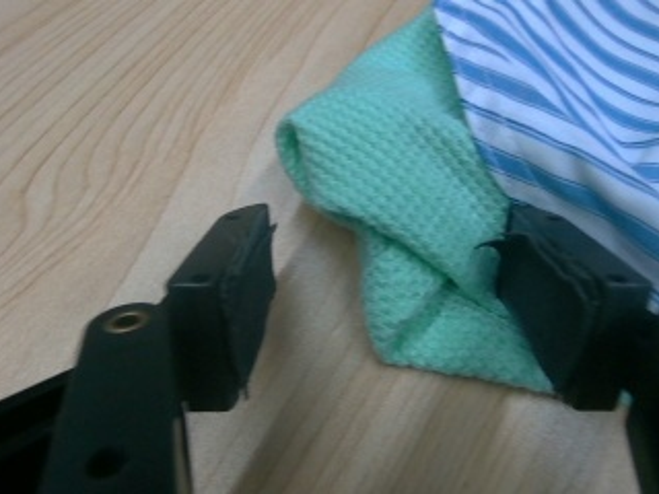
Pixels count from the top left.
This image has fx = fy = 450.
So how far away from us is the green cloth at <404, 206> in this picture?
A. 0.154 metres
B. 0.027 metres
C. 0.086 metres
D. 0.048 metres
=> C.
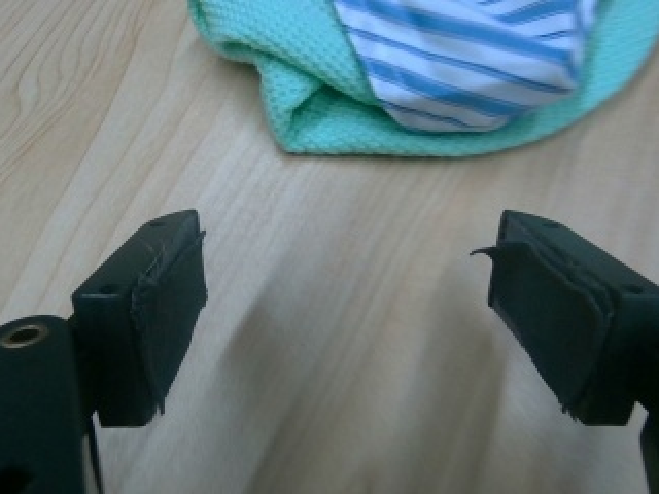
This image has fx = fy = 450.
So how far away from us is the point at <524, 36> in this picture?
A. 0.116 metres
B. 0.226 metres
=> A.
